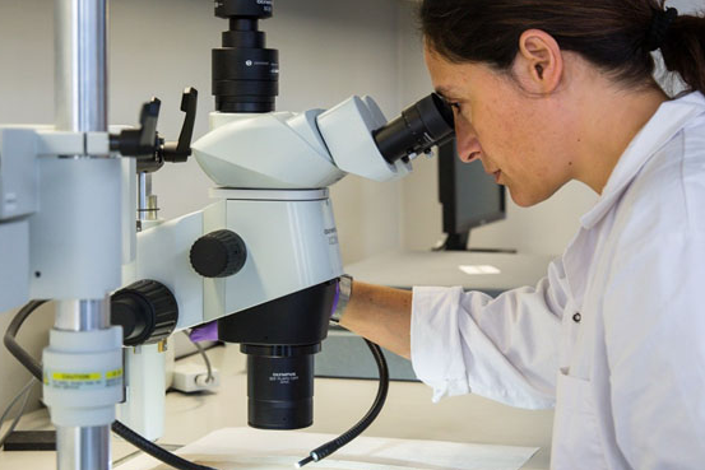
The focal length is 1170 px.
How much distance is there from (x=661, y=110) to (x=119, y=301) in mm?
544

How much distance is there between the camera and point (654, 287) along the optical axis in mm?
961

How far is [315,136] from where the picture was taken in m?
1.12

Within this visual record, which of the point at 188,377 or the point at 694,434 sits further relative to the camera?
the point at 188,377

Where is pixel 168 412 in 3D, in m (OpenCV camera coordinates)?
(-0.26, 0.25, 1.65)

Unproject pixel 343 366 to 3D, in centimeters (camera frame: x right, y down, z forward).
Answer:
(-1, 21, 189)

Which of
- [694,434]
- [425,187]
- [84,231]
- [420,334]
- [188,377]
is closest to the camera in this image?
[84,231]

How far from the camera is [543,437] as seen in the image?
153 cm

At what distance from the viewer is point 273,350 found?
1.16 m

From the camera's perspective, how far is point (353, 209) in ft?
8.62

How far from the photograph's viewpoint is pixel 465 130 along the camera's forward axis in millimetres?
1272

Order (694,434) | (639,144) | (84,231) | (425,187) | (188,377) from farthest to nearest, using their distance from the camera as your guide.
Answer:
(425,187) > (188,377) > (639,144) > (694,434) > (84,231)

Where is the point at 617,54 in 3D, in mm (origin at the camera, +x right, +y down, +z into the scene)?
(270, -184, 1186)

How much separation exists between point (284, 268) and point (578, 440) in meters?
0.32

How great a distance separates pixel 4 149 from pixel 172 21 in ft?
4.02

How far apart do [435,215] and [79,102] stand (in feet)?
7.20

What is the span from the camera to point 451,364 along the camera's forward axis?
1.48 metres

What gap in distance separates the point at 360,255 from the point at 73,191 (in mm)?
1924

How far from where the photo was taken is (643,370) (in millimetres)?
962

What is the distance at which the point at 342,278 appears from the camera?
1360mm

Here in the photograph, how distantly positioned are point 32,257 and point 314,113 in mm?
418

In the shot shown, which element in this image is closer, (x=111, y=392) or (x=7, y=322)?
(x=111, y=392)

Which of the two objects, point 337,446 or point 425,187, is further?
point 425,187
